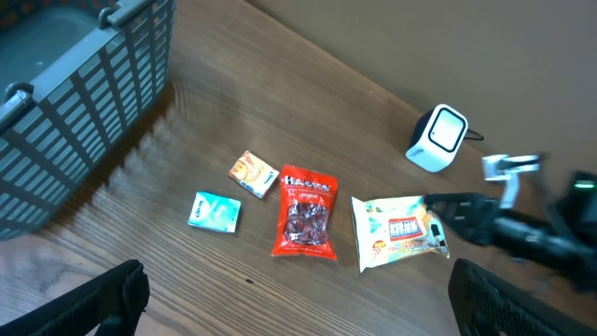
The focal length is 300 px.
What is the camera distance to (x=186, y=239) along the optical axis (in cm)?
48.4

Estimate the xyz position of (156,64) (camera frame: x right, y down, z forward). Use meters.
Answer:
(-0.202, -0.146, 0.425)

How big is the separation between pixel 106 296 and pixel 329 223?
20.09 inches

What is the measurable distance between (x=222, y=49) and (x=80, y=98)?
1.237 ft

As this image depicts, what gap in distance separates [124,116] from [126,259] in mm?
213

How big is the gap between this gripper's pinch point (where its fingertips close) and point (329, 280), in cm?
47.2

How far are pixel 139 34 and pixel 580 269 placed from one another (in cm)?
54.9

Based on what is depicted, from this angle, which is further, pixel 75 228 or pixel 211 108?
pixel 211 108

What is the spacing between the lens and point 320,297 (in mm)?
520

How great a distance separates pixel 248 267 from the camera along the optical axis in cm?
50.0

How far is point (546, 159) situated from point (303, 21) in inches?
25.94

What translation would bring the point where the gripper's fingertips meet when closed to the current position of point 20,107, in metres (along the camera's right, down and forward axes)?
(-0.213, -0.080, 0.135)

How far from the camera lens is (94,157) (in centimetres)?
43.0

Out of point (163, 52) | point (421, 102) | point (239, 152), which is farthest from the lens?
point (421, 102)

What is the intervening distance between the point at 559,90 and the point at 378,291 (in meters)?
0.513

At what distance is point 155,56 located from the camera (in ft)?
1.336

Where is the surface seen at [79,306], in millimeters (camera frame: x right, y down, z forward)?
(-49, 31, 67)

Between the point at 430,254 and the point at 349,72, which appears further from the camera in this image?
the point at 349,72

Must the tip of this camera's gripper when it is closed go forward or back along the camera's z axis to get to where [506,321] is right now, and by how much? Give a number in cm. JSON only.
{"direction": "back", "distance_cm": 2.5}

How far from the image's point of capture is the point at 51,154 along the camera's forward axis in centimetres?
31.6

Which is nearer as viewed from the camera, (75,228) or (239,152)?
(75,228)

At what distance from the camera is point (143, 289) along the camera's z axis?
94 millimetres

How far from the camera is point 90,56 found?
0.270m

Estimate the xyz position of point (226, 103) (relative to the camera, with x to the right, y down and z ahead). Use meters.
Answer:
(-0.141, -0.126, 0.585)

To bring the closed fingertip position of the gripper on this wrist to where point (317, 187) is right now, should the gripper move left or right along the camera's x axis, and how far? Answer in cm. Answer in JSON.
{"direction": "right", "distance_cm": 3.5}

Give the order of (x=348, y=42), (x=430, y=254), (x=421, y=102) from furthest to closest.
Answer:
(x=421, y=102) → (x=348, y=42) → (x=430, y=254)

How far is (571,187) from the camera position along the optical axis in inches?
13.88
